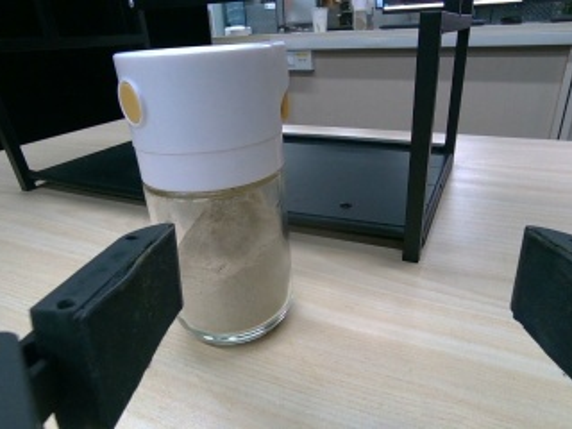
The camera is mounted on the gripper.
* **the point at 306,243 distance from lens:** 13.6 in
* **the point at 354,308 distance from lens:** 10.3 in
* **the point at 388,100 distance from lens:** 63.3 in
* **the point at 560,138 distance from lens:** 53.0 in
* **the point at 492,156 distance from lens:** 20.9 in
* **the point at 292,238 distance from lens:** 13.9 in
